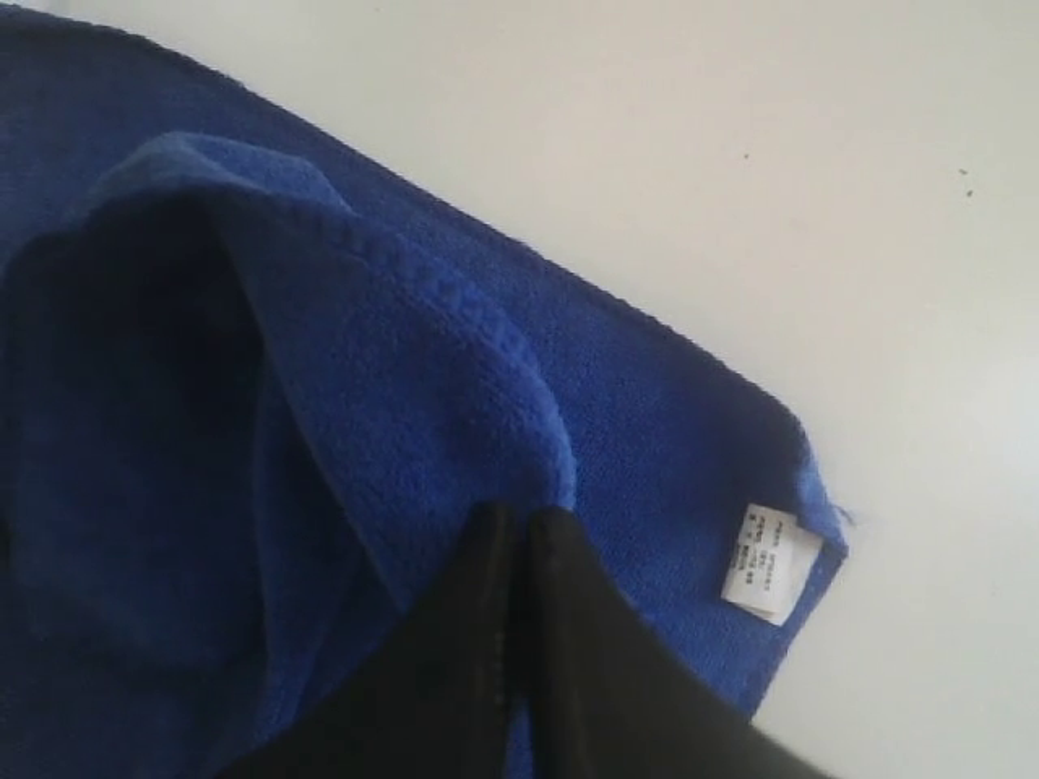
Width-wise, the white tag at [773, 559] comes in at 1.9 centimeters.
The estimated depth of the white tag at [773, 559] from the camera is 19.9 centimeters.
The distance from the camera to the blue towel at [221, 583] comes out to 19.1 centimeters.
